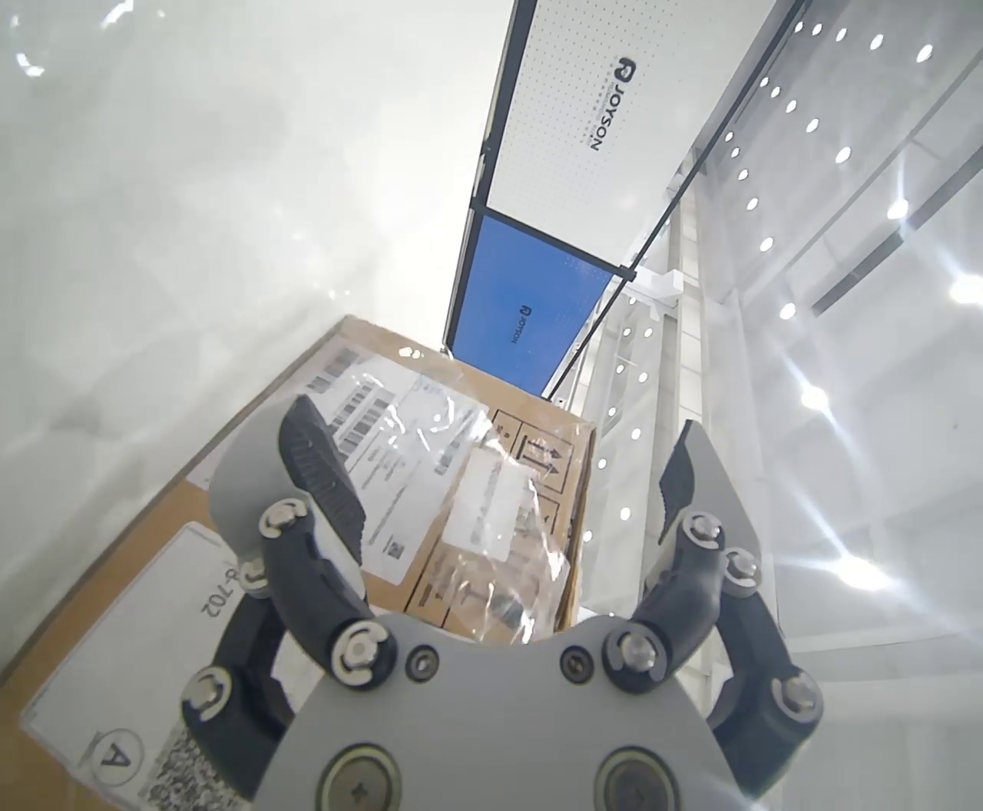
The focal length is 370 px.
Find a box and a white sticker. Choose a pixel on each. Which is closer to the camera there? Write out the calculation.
Box: pixel (169, 607), depth ≈ 11.6 cm
White sticker: pixel (493, 488), depth ≈ 17.6 cm
Depths: 11.6 < 17.6
Answer: box
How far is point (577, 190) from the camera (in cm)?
204.6
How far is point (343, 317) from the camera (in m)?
0.217
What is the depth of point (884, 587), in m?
3.199
